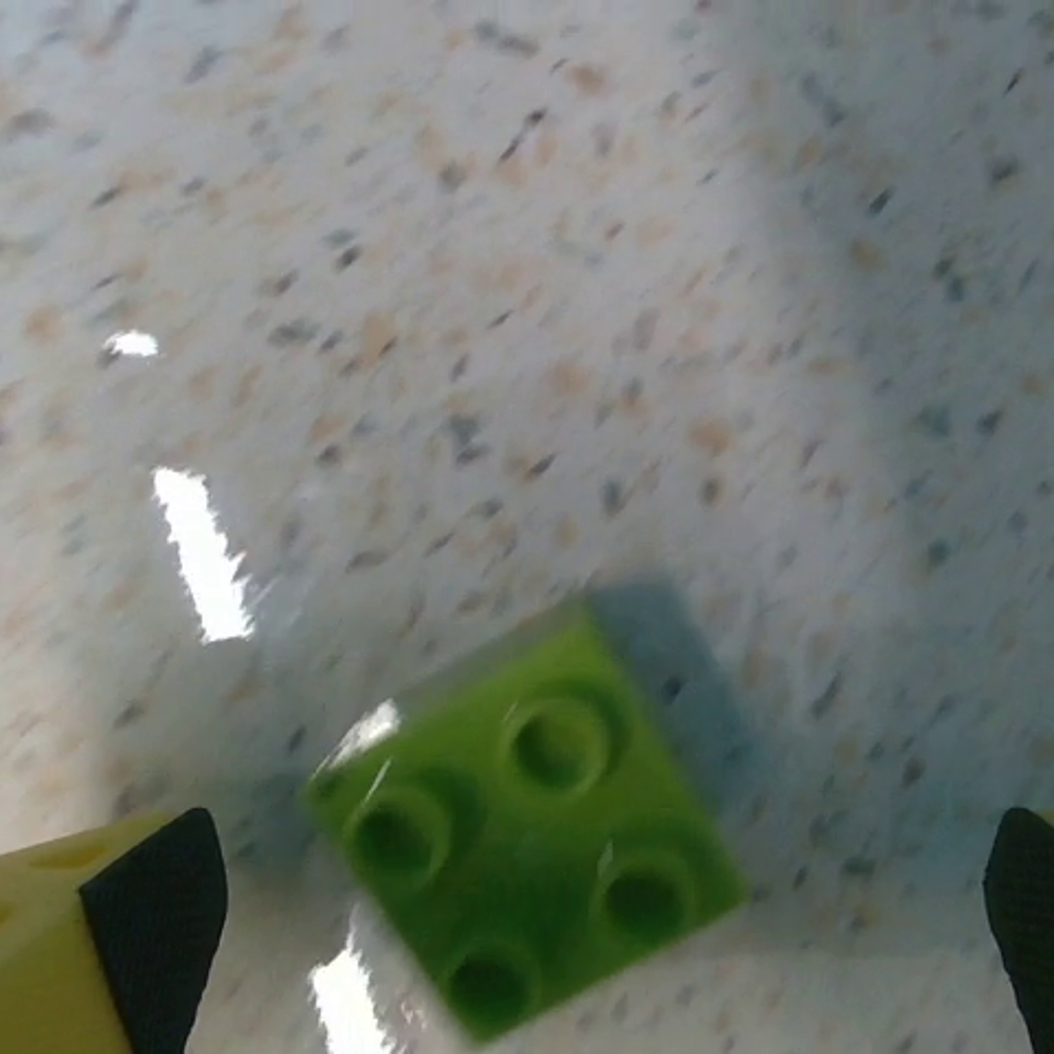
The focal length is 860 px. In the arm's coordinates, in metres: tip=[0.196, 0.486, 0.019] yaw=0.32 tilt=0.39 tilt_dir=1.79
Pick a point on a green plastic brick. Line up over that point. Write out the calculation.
Green plastic brick: pixel (532, 844)
Spot straight below the gripper: (604, 855)
Gap right in the image ≈ -0.007 m
Gap up in the image ≈ 0.008 m
Image right, in the arm's axes = (cos(yaw), sin(yaw)) = (cos(0.32), sin(0.32)) = (0.949, 0.315)
Image up, in the arm's axes = (-sin(yaw), cos(yaw)) = (-0.315, 0.949)
Move = gap right × image right + gap up × image up = -0.007 × (0.949, 0.315) + 0.008 × (-0.315, 0.949) = (-0.009, 0.005) m
Goal = tip + move = (0.196, 0.486) + (-0.009, 0.005) = (0.187, 0.491) m
Distance to move = √((-0.009)² + 0.005²) = 0.010 m
Lined up to begin with (within 0.02 m)? 0.010 < 0.02, so yes
